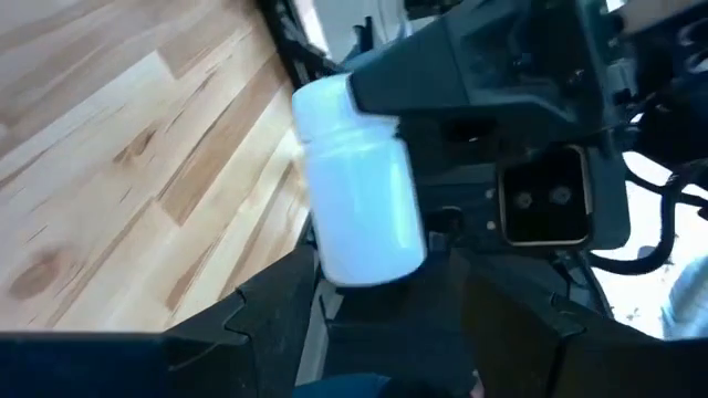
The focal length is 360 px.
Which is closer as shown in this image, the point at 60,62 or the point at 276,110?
the point at 60,62

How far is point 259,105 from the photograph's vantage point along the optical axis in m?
0.474

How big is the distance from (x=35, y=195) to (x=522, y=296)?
0.294 metres

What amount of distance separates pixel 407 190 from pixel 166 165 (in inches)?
11.48

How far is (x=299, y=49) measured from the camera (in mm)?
515

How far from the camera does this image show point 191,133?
0.362 m

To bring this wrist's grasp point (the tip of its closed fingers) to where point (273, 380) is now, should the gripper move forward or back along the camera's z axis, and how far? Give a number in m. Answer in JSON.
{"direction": "back", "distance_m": 0.043}

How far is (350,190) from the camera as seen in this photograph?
10.9 centimetres

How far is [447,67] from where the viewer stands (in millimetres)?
107

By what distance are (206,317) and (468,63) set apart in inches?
3.87

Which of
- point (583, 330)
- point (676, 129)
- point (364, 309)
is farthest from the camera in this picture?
point (364, 309)

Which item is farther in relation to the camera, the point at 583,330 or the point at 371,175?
the point at 371,175

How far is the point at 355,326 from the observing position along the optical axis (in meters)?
2.425

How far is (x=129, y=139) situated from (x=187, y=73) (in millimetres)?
101

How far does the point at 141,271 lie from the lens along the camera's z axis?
301 mm

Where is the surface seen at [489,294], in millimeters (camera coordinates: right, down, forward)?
(31, 21, 83)

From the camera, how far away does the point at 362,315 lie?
8.098ft

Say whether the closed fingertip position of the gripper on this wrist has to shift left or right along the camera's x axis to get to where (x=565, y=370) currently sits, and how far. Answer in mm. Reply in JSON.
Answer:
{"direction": "right", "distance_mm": 25}

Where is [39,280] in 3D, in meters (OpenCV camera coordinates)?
(-0.208, 0.051, 0.232)

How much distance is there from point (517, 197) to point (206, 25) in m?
0.379

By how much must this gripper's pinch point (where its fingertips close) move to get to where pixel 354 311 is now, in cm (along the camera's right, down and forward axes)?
(-2.2, 75.1, 241.8)

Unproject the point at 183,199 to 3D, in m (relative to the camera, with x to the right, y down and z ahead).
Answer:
(-0.168, -0.002, 0.347)

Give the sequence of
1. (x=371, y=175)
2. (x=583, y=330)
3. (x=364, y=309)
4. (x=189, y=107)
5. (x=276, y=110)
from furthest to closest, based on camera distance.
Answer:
(x=364, y=309) > (x=276, y=110) > (x=189, y=107) > (x=371, y=175) > (x=583, y=330)

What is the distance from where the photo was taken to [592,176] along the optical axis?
14.4 cm

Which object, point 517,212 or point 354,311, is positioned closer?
point 517,212

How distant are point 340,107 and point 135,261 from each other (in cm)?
27.3

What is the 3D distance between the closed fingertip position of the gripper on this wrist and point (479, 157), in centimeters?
6.4
